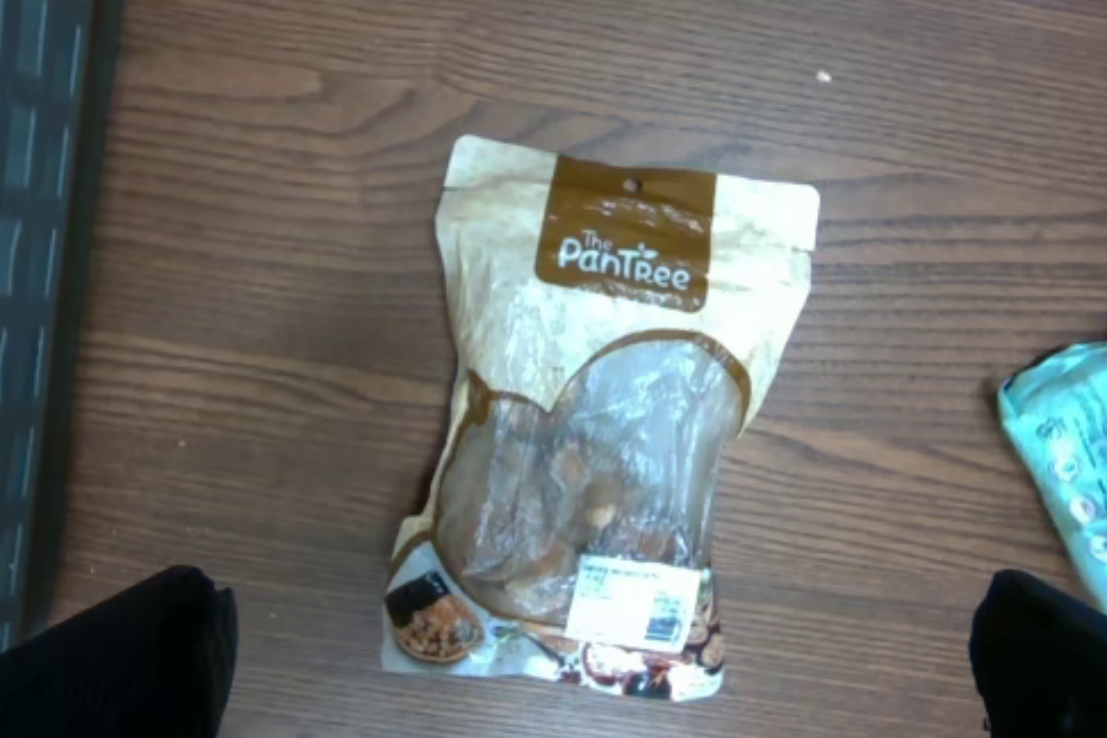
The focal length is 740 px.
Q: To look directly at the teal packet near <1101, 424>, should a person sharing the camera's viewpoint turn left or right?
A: right
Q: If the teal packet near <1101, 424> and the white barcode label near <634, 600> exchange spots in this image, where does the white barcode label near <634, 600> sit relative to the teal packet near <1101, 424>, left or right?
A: right
